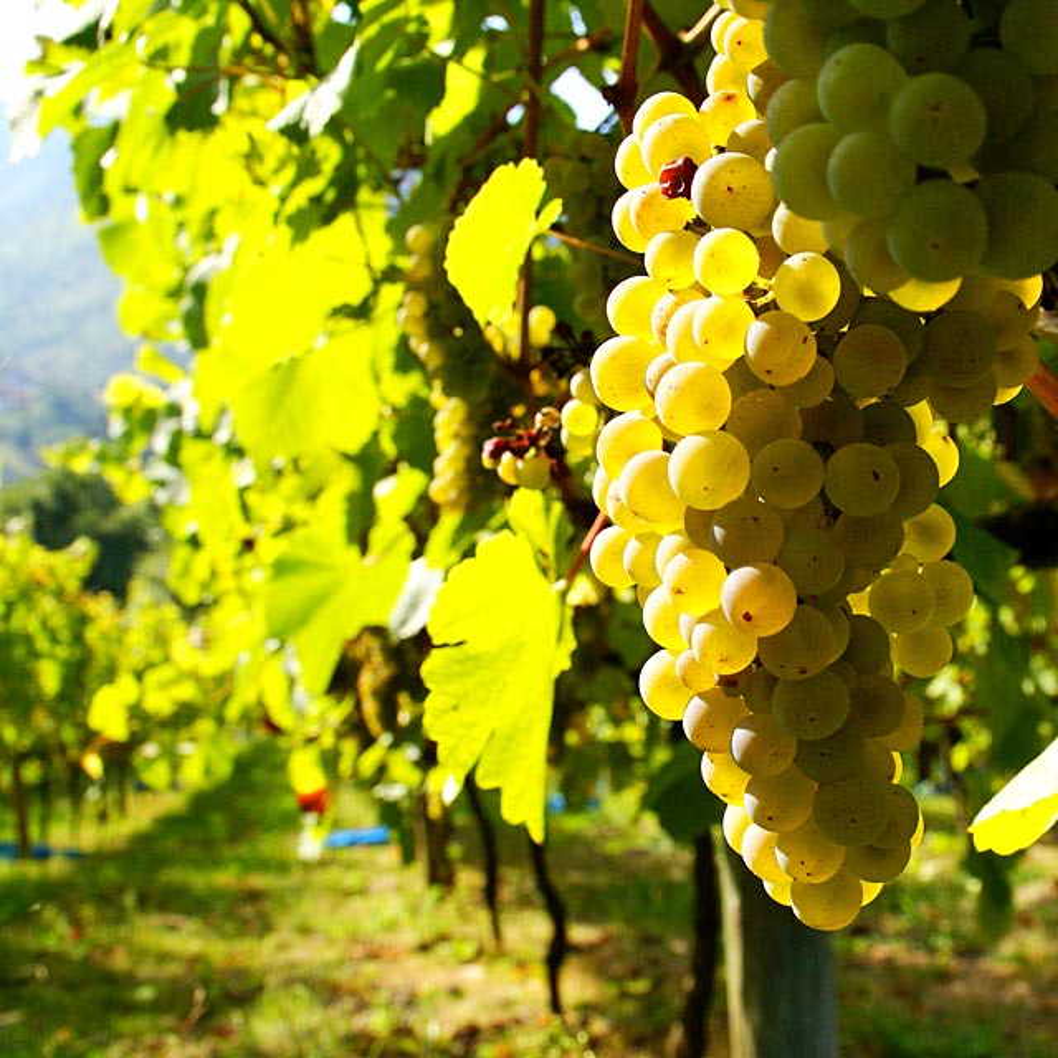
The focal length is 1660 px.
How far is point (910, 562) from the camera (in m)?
0.280
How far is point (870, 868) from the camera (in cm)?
26.1
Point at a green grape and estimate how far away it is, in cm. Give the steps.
Pixel: (938, 232)
Endpoints: (890, 293), (974, 194)
Apparent size = sqrt((974 - 890)^2 + (293 - 194)^2) = 130 px
Physical size: about 1.8 cm
Distance = focal length * physical size / apparent size = 1660 * 1.8 / 130 = 23.0 cm
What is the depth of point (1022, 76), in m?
0.234
